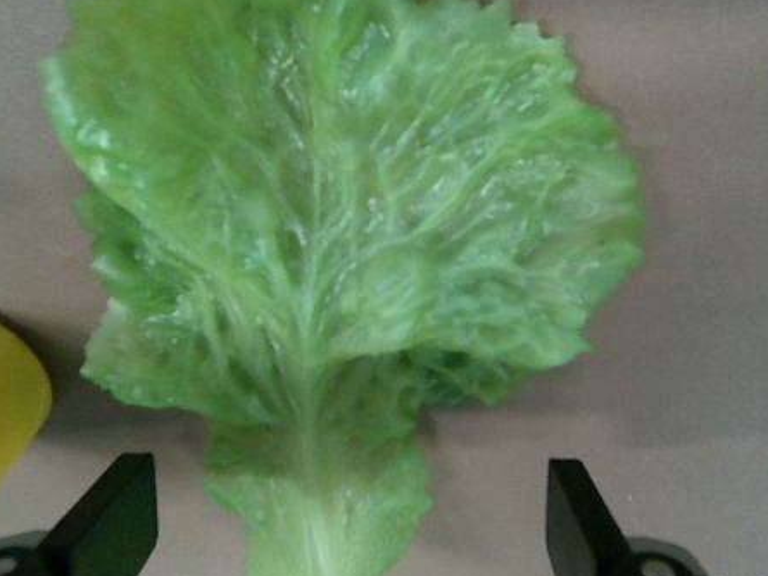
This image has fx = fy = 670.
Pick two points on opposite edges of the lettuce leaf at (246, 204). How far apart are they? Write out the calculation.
Actual size ≈ 12.1 cm
Endpoints: (54, 57), (499, 397)
Apparent size = √((499 - 54)² + (397 - 57)²) = 560 px
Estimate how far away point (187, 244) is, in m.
0.125
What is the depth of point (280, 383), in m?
0.142
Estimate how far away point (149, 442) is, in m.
0.189
